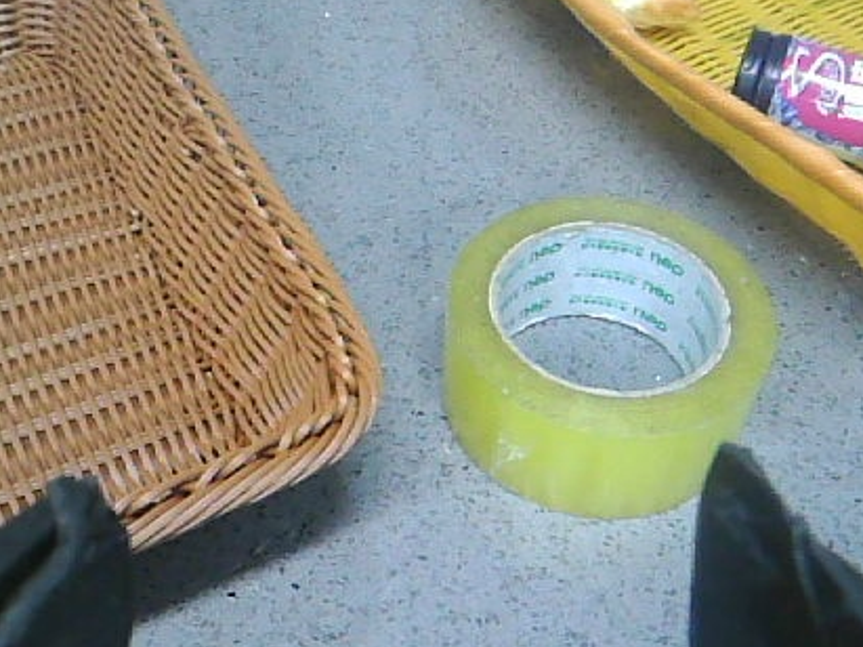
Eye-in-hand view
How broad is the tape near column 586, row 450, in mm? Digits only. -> 103
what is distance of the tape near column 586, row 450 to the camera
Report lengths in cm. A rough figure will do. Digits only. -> 32
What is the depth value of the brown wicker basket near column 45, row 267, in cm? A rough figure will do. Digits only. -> 40
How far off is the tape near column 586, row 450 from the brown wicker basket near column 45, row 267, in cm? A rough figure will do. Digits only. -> 22
